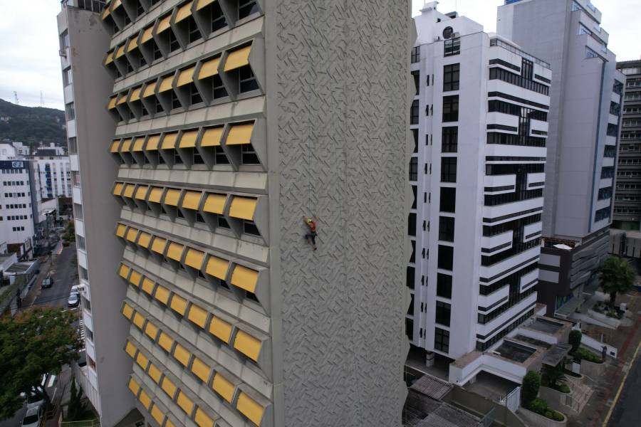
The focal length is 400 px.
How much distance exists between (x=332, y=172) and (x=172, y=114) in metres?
10.3

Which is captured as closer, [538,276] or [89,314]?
[89,314]

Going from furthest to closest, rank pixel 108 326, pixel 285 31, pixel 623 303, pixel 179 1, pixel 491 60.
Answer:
pixel 623 303, pixel 491 60, pixel 108 326, pixel 179 1, pixel 285 31

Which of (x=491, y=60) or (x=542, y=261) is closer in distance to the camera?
(x=491, y=60)

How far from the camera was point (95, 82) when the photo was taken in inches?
1128

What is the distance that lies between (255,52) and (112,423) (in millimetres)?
30417

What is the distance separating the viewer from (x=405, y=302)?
25047 millimetres

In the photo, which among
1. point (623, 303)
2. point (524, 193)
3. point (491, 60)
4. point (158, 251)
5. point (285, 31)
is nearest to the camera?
point (285, 31)

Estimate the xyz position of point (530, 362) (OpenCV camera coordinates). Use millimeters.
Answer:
(20129, 14271, 38094)

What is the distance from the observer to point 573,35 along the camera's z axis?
58062 mm

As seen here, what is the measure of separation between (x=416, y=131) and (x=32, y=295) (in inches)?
2803

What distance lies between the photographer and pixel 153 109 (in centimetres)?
2473

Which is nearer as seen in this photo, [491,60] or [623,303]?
[491,60]

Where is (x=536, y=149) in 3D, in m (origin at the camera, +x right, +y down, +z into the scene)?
(23.74, -7.00, 43.75)

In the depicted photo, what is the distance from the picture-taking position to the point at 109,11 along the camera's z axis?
89.8ft

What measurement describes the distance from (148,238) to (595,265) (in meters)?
65.9

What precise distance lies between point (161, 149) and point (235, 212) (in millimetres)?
8470

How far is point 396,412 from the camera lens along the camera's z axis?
2558 centimetres

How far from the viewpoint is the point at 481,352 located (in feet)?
129

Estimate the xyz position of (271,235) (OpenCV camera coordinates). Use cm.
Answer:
(-211, 96, 1697)

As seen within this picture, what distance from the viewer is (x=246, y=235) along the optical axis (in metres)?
18.4

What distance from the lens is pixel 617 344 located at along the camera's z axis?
167ft

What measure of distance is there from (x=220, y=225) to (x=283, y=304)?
555 cm
